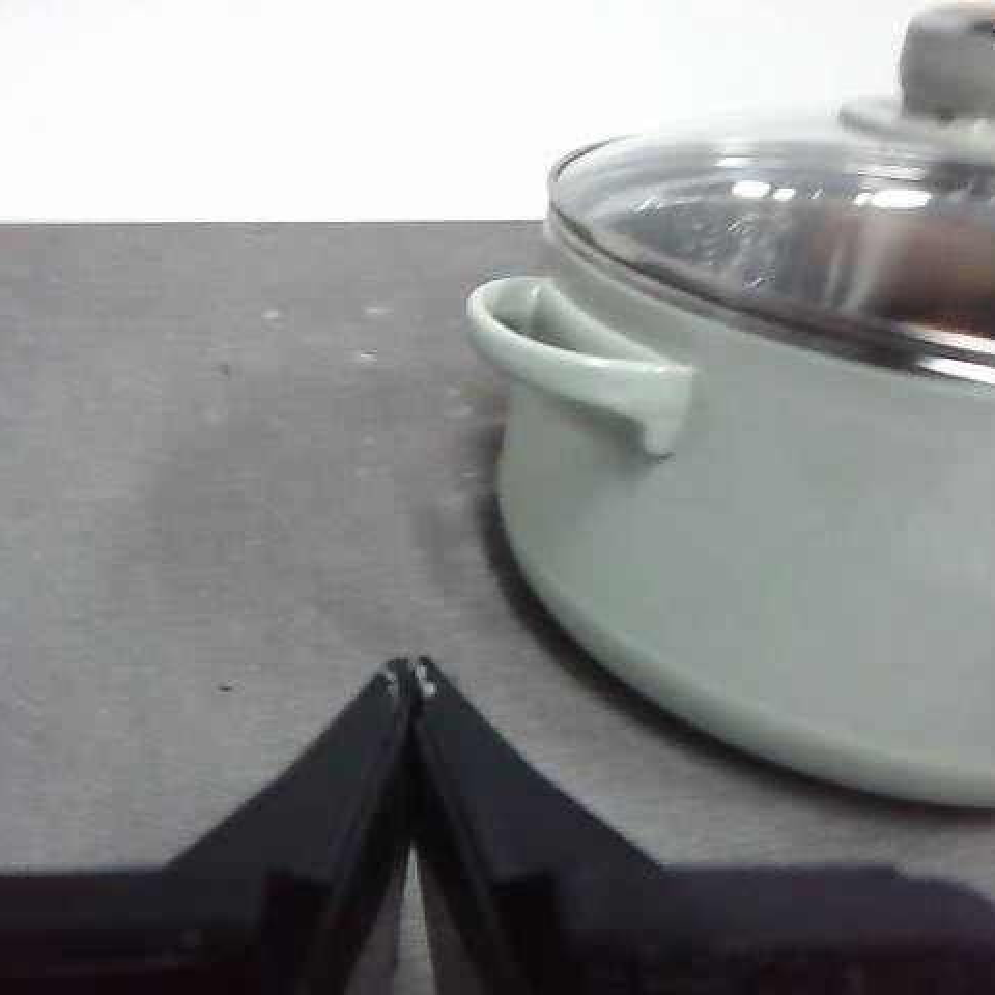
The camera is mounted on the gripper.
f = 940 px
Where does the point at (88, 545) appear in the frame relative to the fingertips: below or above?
above
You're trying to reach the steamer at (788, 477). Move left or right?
right
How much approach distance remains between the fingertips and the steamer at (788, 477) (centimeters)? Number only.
10
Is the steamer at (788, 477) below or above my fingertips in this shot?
above
